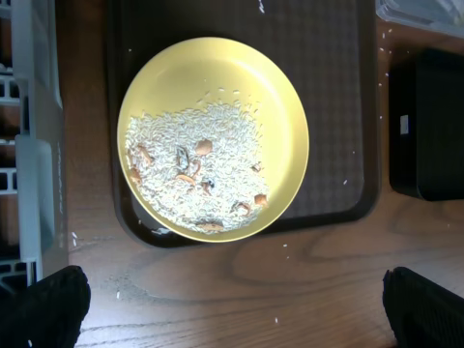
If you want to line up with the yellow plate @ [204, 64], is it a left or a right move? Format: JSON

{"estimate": "left"}

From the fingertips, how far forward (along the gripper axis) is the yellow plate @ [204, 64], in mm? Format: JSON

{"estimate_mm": 235}

